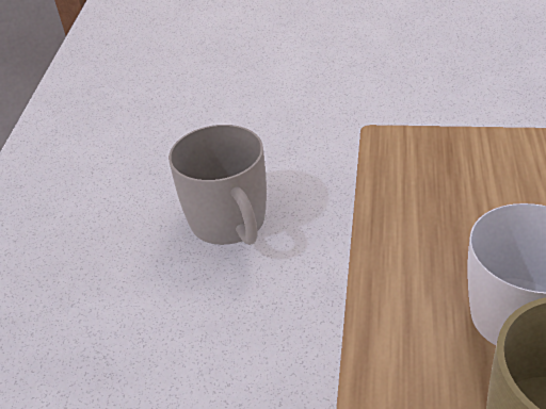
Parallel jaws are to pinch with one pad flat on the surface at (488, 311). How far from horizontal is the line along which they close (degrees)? 7°
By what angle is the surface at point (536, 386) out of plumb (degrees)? 90°
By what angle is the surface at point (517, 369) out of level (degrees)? 87°
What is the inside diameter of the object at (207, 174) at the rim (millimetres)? 80 mm
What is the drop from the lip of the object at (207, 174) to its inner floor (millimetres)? 78 mm
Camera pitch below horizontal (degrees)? 41°
